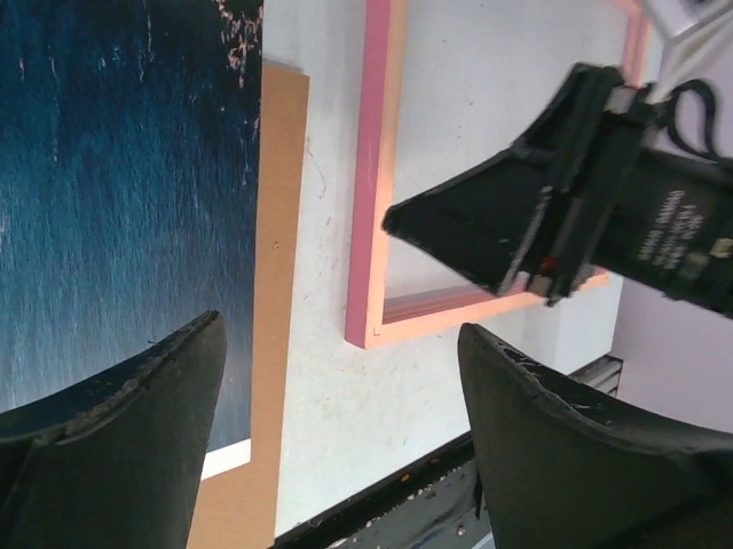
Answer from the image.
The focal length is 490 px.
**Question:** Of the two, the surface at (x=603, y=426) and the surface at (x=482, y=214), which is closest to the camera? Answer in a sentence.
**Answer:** It's the surface at (x=603, y=426).

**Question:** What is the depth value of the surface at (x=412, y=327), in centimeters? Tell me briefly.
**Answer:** Approximately 37.1 cm.

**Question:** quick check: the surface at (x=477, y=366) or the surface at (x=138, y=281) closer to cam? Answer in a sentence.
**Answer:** The nearer one is the surface at (x=477, y=366).

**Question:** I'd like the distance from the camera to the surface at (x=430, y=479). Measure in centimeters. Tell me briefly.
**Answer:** Around 46.7 cm.

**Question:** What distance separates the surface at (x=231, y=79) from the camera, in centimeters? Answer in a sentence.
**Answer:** It's 24.6 cm away.

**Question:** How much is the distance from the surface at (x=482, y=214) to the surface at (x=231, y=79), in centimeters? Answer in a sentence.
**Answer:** It's about 14.2 cm.

